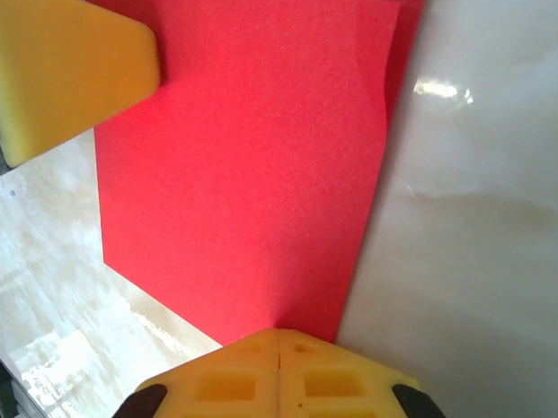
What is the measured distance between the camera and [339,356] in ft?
0.242

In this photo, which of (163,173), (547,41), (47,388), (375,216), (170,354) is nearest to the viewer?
(547,41)

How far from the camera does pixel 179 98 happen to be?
8.9 cm

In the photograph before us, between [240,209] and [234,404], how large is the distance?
44 millimetres

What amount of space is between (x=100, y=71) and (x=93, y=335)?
0.131 metres

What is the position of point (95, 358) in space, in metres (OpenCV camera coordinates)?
(-0.087, 0.071, 0.166)

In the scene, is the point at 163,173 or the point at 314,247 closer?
the point at 314,247

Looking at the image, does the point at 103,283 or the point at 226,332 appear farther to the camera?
the point at 103,283

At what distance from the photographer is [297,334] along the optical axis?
0.279 feet

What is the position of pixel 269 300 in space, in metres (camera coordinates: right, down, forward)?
(-0.003, 0.023, 0.090)

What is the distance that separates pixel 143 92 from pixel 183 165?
20mm

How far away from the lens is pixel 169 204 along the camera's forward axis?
0.337 feet

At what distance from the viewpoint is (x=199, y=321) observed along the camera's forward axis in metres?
0.110

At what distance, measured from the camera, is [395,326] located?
0.071 metres

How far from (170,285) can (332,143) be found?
0.074m

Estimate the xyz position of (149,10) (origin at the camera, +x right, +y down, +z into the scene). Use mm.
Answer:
(-31, -48, 86)

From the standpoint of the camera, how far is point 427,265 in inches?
2.55

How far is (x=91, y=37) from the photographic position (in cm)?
6.8

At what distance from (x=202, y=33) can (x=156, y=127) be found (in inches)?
1.15

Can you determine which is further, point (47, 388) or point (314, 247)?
point (47, 388)

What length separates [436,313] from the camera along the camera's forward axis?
0.066 m

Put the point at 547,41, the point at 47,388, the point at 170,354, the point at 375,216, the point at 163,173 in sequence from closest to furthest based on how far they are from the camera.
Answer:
1. the point at 547,41
2. the point at 375,216
3. the point at 163,173
4. the point at 170,354
5. the point at 47,388
